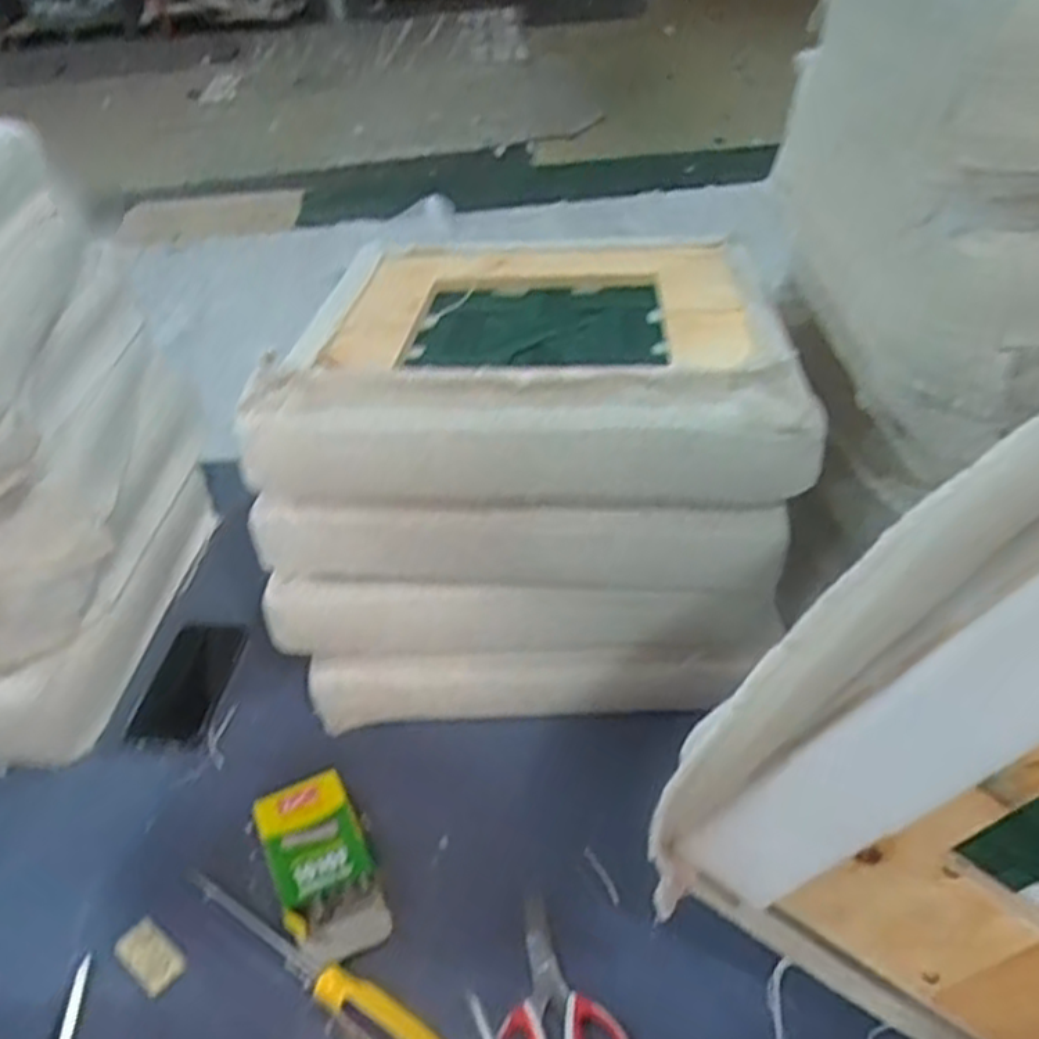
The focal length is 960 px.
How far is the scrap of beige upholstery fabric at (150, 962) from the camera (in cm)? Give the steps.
Opposite edges: (128, 929), (173, 983)
Physical size ≈ 5.7 cm
Apparent size = √((173 - 128)² + (983 - 929)²) = 70 px
Distance = focal length × physical size / apparent size = 960 × 5.7 / 70 = 78.2 cm
